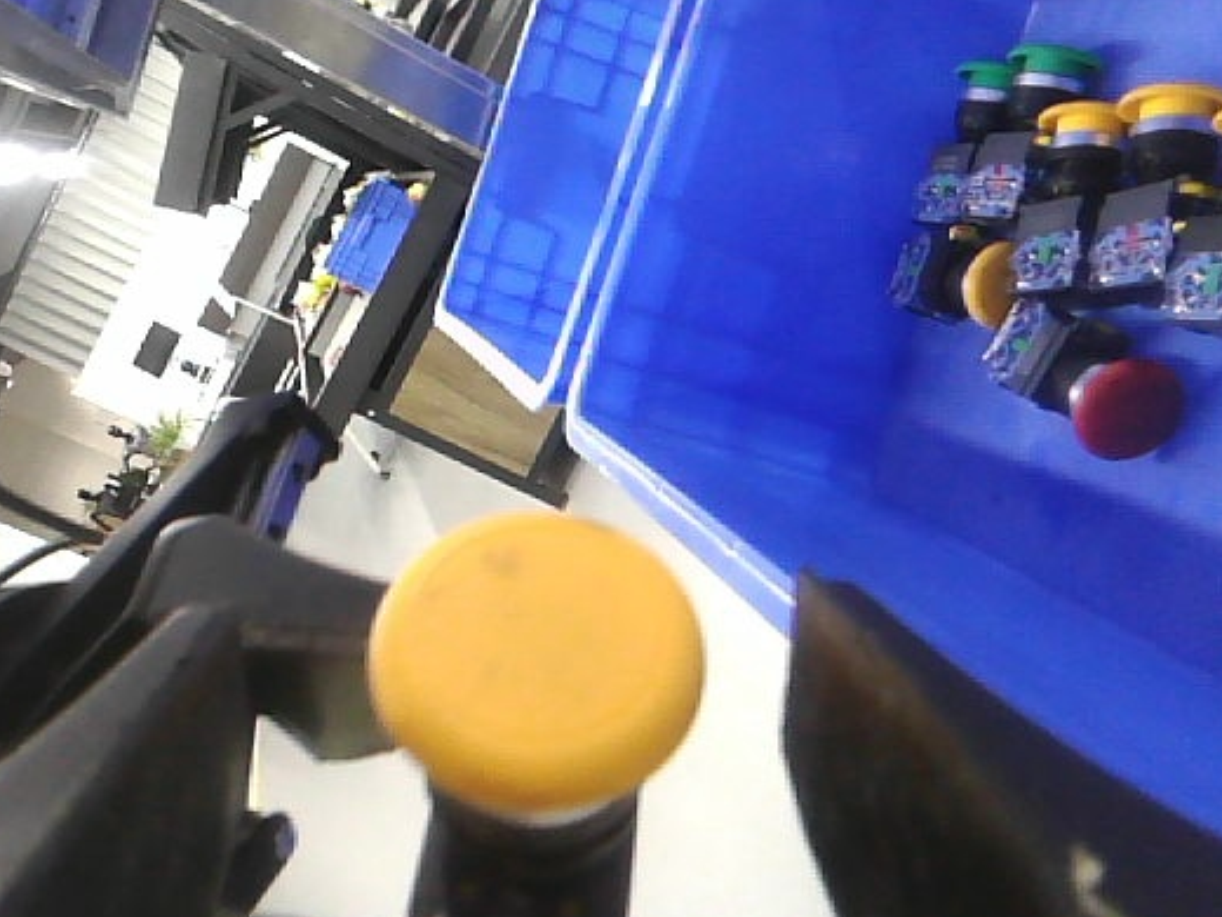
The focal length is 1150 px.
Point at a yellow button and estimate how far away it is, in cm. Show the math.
Position in the image: (536, 645)
Edges: (370, 664), (701, 664)
Size in pixels = 701 - 370 = 331 px
Physical size ≈ 3.7 cm
Distance = focal length · physical size / size in pixels = 1150 · 3.7 / 331 = 12.9 cm
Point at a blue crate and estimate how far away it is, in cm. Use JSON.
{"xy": [797, 424], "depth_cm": 57.6}
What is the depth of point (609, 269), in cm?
55.2
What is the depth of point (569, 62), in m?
0.989
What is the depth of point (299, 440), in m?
0.235
